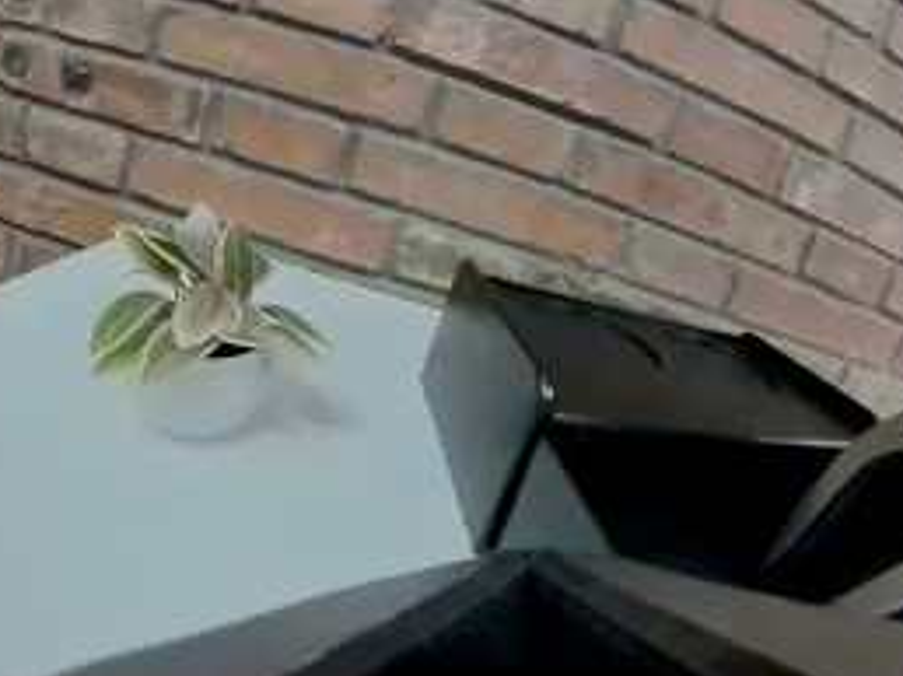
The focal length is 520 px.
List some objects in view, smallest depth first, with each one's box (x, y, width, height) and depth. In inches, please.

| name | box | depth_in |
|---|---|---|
| potted plant | [91, 203, 235, 235] | 6.6 |
| black box | [424, 263, 451, 318] | 7.2 |

